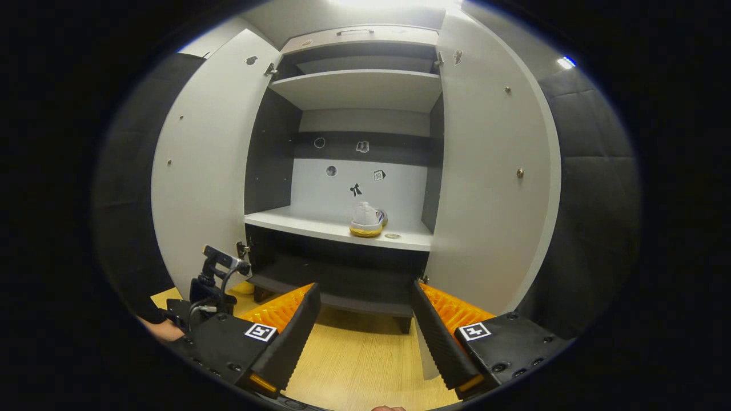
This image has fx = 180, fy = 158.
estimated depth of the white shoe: 36 cm
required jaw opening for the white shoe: 7 cm
